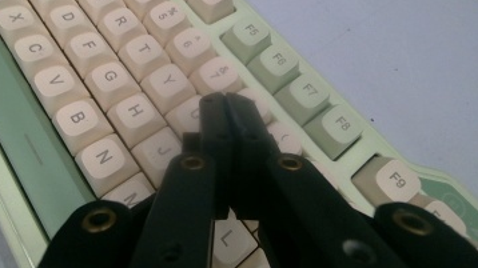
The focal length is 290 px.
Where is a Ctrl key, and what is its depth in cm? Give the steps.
Position in the image: (386, 180)
Edges: (369, 200), (405, 165)
Span in the image = sqrt((405 - 369)^2 + (200 - 165)^2) = 50 px
Real span ≈ 2.0 cm
Depth = focal length * real span / span in the image = 290 * 2.0 / 50 = 11.6 cm
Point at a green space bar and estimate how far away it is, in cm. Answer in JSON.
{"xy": [55, 187], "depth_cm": 9.7}
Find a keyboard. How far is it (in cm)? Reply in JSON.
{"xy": [79, 42], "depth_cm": 12.3}
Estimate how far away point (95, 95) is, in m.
0.117
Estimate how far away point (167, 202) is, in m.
0.061
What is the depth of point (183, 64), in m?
0.126
